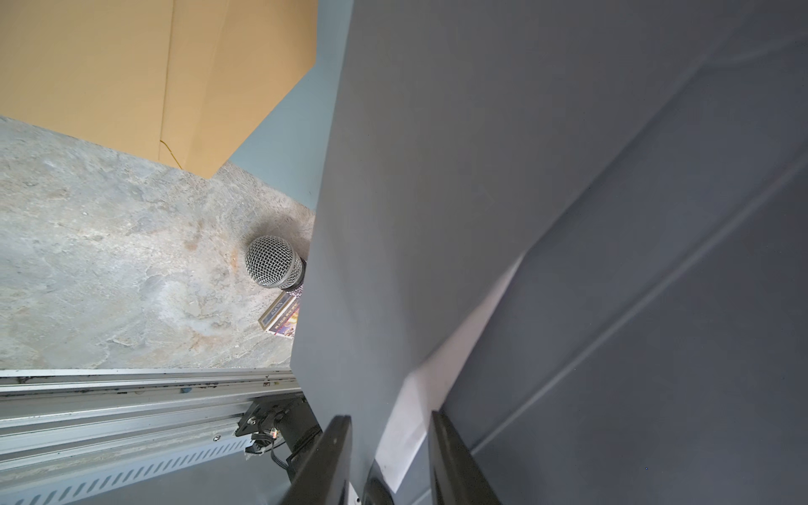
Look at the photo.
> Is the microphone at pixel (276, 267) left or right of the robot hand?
left
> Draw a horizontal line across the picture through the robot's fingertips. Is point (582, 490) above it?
No.
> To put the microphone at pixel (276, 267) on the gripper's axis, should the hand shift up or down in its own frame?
Go down.
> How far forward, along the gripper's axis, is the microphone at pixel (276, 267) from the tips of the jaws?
0.179 metres along the approach axis.
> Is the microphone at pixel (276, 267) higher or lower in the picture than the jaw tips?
In the picture, the microphone at pixel (276, 267) appears higher than the jaw tips.
